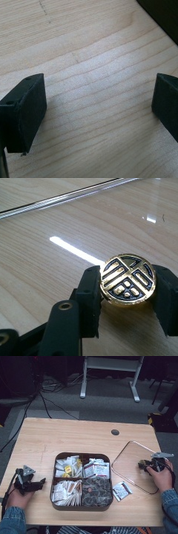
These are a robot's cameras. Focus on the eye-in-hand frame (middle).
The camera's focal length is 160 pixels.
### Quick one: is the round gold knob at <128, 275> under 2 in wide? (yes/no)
Yes

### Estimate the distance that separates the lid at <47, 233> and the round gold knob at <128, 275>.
That's roughly 3.9 in.

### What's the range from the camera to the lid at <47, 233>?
The camera is 5.8 in from the lid at <47, 233>.

